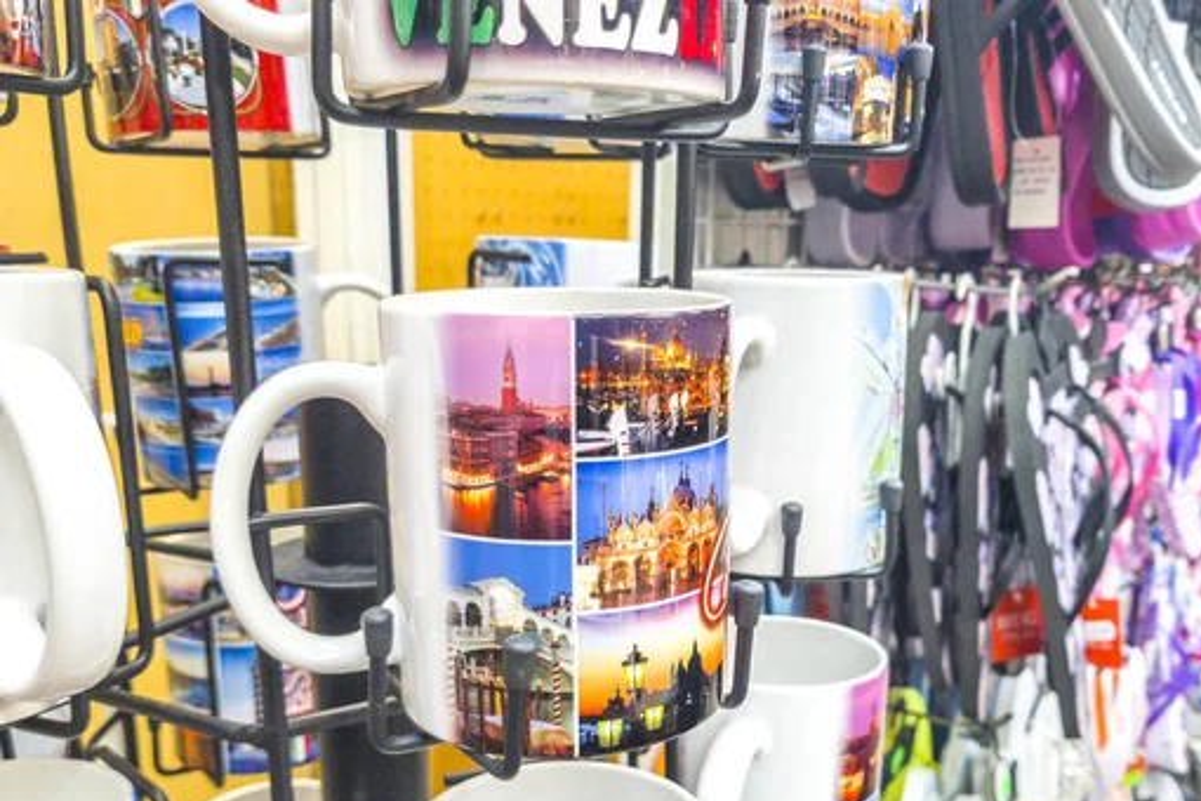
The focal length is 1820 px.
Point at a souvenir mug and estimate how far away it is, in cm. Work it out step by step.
Position in the image: (533, 507)
Endpoints: (443, 738), (618, 290)
Size in pixels = √((618 − 443)² + (738 − 290)²) = 481 px
Actual size ≈ 11.4 cm
Depth = focal length × actual size / size in pixels = 1820 × 11.4 / 481 = 43.1 cm
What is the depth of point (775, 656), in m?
0.631
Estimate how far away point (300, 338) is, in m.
0.551
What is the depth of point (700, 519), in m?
0.441
